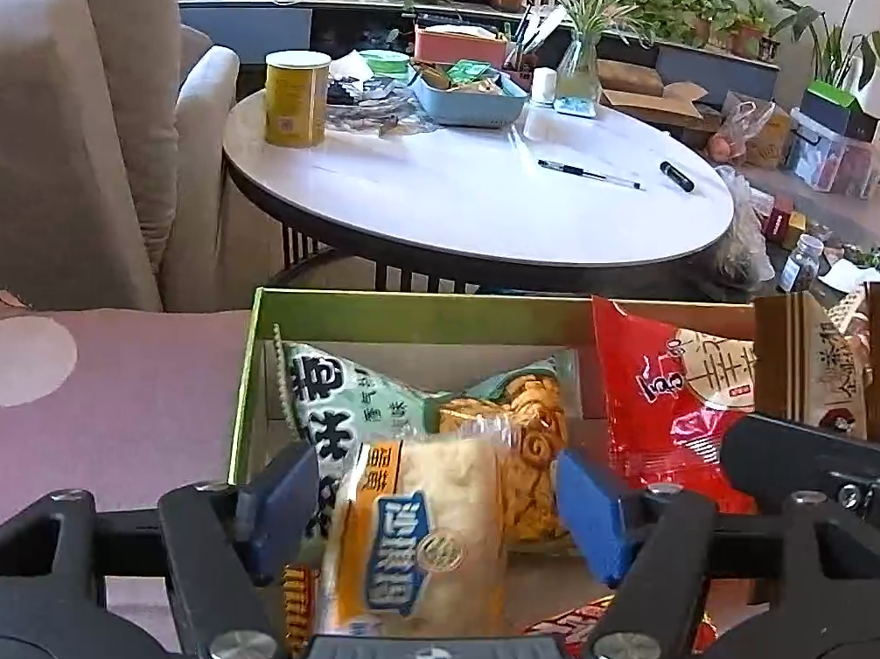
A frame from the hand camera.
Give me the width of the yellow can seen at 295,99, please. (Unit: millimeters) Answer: My estimate is 80 millimeters.
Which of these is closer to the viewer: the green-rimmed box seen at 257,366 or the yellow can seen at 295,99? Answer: The green-rimmed box, I think.
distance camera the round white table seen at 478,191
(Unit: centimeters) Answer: Roughly 76.8 centimeters.
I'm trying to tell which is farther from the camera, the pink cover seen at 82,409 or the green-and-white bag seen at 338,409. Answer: The pink cover is the farther one.
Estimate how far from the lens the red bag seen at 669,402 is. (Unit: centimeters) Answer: The camera is 23.7 centimeters from the red bag seen at 669,402.
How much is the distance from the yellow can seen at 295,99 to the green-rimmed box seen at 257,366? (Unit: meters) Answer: About 0.658 meters apart.
